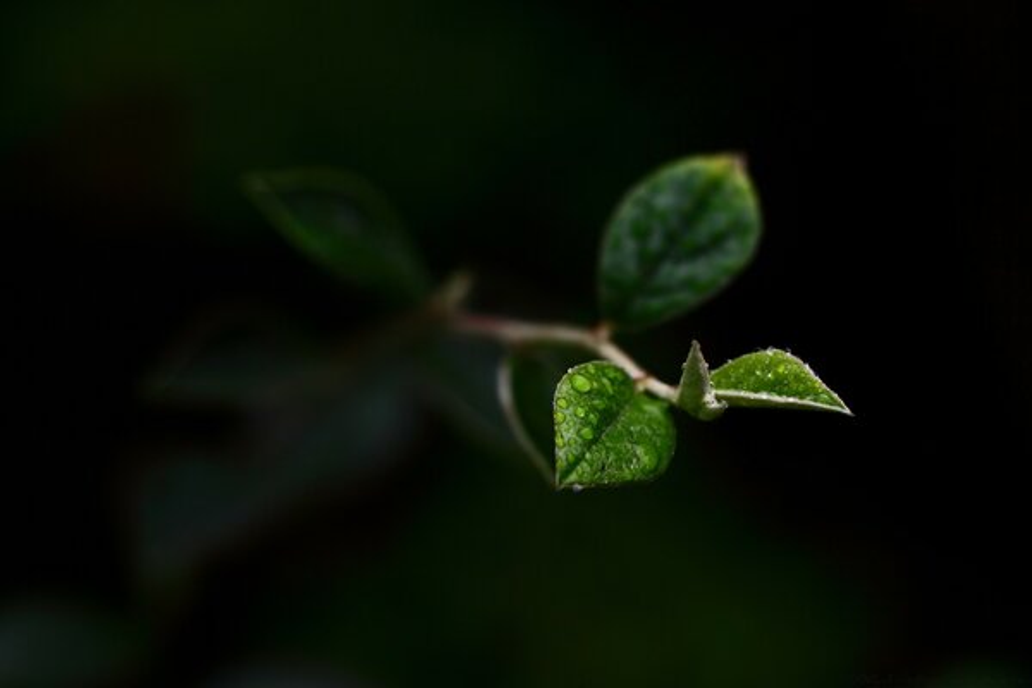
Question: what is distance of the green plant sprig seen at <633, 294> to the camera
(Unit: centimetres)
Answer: 15.0

